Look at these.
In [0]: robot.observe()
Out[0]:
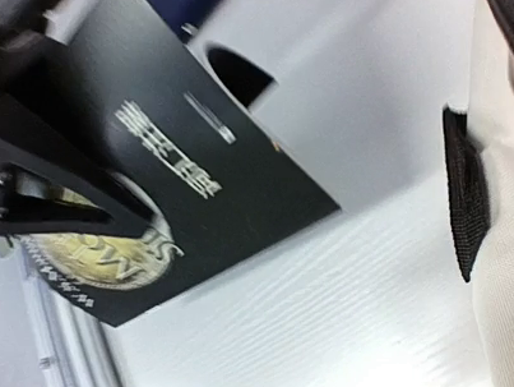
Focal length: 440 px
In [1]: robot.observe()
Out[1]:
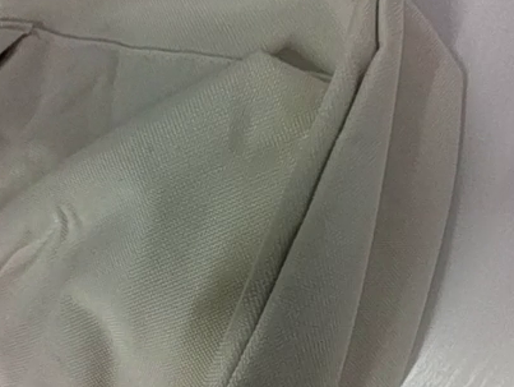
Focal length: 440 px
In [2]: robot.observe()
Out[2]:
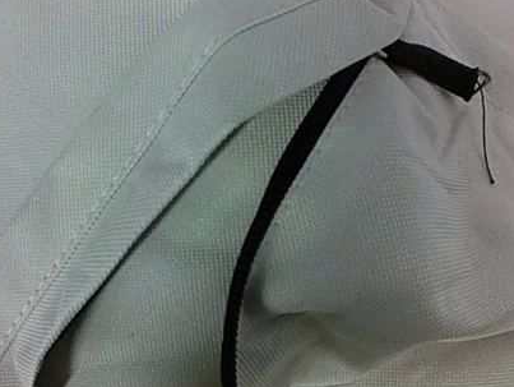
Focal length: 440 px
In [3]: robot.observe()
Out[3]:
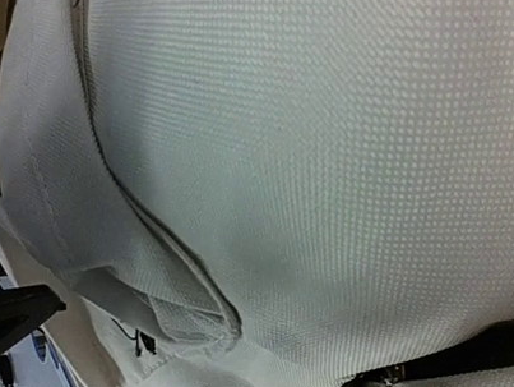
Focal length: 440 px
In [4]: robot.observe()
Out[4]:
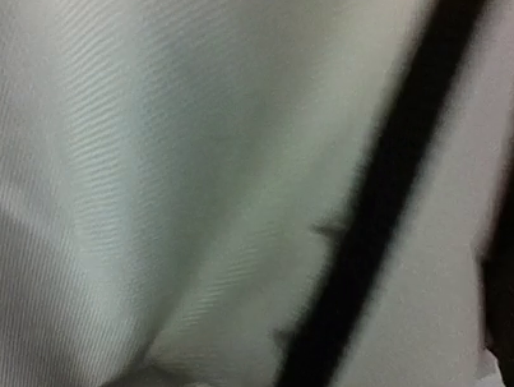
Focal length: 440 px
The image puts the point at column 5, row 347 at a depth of 87 mm.
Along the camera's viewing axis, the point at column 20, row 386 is 89 mm out.
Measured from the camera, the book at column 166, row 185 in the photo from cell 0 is 161 mm away.
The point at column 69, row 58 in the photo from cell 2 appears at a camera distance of 133 mm.
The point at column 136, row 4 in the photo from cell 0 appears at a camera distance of 127 mm.
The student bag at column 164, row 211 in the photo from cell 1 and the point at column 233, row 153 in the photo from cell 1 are 25 mm apart.
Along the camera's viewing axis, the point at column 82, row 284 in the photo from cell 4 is 86 mm out.
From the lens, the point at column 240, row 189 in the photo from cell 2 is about 121 mm away.
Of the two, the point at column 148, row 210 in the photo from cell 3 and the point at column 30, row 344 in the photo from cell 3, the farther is the point at column 30, row 344 in the photo from cell 3.
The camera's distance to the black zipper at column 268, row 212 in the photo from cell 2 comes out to 121 mm.
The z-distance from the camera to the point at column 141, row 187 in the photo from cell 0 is 163 mm.
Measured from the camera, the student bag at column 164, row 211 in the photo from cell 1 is 121 mm away.
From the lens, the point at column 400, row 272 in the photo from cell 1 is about 151 mm away.
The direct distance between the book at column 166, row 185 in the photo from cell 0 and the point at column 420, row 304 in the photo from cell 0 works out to 123 mm.
